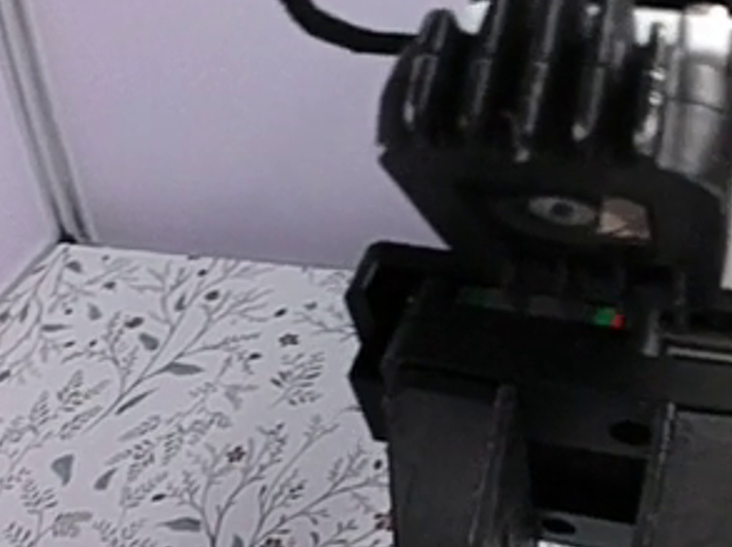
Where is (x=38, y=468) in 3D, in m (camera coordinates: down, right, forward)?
(0.146, -0.247, 0.600)

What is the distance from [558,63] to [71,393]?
2.159 ft

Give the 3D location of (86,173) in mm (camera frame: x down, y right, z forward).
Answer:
(-102, -302, 881)

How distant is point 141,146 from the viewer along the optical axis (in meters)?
0.83

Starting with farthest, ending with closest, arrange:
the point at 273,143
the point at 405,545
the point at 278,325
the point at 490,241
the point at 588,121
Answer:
1. the point at 273,143
2. the point at 278,325
3. the point at 405,545
4. the point at 490,241
5. the point at 588,121

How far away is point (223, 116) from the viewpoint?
78.2 centimetres

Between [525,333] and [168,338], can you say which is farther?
[168,338]

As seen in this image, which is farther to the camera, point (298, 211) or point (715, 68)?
point (298, 211)

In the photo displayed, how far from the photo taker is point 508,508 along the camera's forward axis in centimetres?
14.0

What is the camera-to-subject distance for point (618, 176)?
0.239 feet

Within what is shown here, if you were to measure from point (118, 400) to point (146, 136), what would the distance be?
0.954 ft

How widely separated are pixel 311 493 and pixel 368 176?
318mm

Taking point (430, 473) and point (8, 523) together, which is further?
point (8, 523)

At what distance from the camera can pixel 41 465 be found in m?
0.60

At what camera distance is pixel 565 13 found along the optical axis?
0.07m

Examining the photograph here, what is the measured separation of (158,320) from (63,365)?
9.3 cm

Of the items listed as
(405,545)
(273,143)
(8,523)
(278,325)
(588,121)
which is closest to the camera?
(588,121)

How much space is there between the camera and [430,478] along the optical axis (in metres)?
0.13

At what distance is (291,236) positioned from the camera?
0.84 m

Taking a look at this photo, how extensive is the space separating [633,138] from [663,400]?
0.07m

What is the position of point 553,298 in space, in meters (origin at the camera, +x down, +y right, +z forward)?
(0.005, 0.033, 0.146)

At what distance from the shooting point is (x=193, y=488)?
570 millimetres
